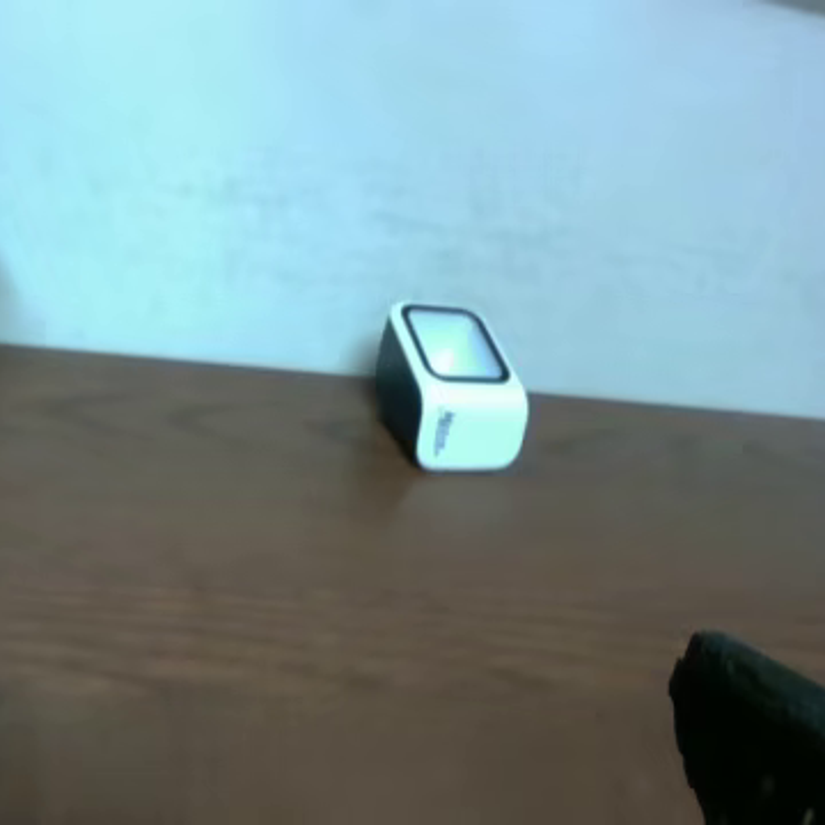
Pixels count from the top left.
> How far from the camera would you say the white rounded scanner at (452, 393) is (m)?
~0.519 m
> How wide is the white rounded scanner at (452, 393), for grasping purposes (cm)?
~11.2 cm
